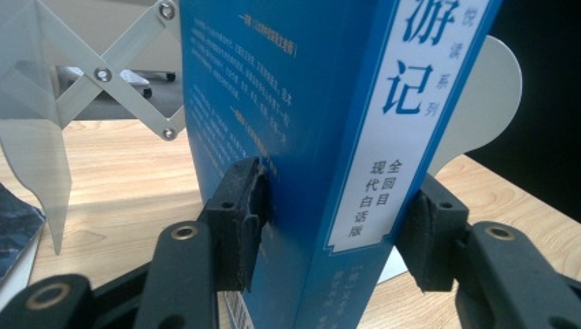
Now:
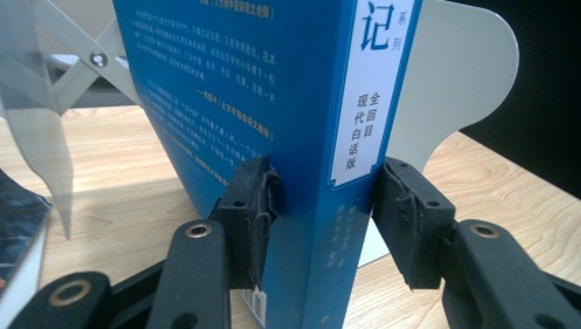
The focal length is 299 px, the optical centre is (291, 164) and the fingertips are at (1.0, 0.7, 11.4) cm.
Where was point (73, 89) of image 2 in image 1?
[77, 102]
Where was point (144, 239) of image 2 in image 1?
[137, 255]
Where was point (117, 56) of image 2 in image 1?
[124, 72]
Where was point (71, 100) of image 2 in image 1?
[75, 113]
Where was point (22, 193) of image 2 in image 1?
[17, 205]
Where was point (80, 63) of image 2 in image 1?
[84, 78]
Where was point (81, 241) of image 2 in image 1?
[72, 256]
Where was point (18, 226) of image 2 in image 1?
[10, 239]
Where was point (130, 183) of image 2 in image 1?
[128, 197]
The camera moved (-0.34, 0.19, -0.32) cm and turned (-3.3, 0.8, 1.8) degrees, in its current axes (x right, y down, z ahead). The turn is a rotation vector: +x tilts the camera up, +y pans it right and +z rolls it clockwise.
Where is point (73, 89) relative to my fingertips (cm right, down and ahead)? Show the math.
Same point in image 1: (77, 102)
Lens distortion: small, but the shift is too small to rely on once the turn is undone
Depth by eye ≈ 19.3 cm
Right of the camera ≈ -14.3 cm
Down from the camera ≈ -4.9 cm
From the fingertips = (right, down, depth) - fingertips = (-14.3, -4.9, 19.3) - (1.0, 0.7, 11.4) = (-15.3, -5.6, 7.9) cm
If I closed now, would that point be between the fingertips? no
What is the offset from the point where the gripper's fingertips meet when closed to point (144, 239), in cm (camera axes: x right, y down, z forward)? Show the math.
Same point in image 1: (137, 255)
Lens distortion: small
Without the rotation = (137, 255) rotated by (3.3, -0.8, -1.8) degrees = (137, 242)
Shift in x = 137 - 144 = -7 px, too small to triangulate
Depth by eye ≈ 20.6 cm
Right of the camera = (x - centre x) * depth / focal length = (144 - 291) * 20.6 / 299 = -10.1 cm
Down from the camera = (y - centre y) * depth / focal length = (239 - 164) * 20.6 / 299 = 5.2 cm
From the fingertips = (right, down, depth) - fingertips = (-10.1, 5.2, 20.6) - (1.0, 0.7, 11.4) = (-11.1, 4.5, 9.2) cm
If I closed now, would that point be between the fingertips? no
